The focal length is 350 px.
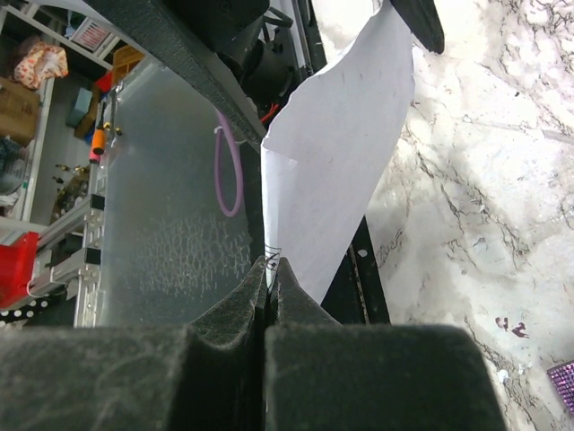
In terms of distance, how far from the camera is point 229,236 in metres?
0.46

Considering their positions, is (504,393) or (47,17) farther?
(47,17)

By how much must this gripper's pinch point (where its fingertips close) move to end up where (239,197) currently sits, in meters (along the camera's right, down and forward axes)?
(-0.060, -0.045, 0.309)

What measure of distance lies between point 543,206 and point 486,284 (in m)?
0.07

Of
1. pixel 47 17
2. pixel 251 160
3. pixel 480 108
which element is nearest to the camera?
pixel 480 108

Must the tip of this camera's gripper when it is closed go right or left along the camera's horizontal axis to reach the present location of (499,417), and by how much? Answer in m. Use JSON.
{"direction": "right", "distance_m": 0.023}

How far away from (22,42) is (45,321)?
7.361ft

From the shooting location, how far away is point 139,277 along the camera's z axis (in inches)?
22.42

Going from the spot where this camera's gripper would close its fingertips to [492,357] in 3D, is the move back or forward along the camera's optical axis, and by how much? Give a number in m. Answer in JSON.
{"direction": "forward", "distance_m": 0.105}

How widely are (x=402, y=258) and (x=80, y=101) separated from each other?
2.70 m

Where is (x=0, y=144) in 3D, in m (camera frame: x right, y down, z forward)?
(-1.417, -0.361, 1.700)

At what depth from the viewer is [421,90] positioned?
0.34m

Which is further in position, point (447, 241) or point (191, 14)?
point (447, 241)

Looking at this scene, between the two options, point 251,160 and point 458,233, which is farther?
point 251,160

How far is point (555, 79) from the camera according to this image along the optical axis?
0.27m

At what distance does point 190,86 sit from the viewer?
618mm

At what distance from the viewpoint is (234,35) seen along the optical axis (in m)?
0.19

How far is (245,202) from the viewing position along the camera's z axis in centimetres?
45.6

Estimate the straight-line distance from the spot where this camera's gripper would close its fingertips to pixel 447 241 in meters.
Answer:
0.20

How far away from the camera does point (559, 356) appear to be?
23.2cm

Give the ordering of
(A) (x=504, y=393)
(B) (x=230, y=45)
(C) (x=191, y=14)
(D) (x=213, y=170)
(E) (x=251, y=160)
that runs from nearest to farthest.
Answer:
1. (C) (x=191, y=14)
2. (A) (x=504, y=393)
3. (B) (x=230, y=45)
4. (E) (x=251, y=160)
5. (D) (x=213, y=170)

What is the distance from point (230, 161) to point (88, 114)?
2387 mm

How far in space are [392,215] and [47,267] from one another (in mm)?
809

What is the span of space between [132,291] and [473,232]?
510 mm

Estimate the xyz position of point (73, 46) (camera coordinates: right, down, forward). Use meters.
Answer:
(-1.311, -1.042, 2.108)

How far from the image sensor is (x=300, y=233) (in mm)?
150

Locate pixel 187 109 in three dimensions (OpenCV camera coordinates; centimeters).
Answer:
(-17.6, -18.8, 60.4)
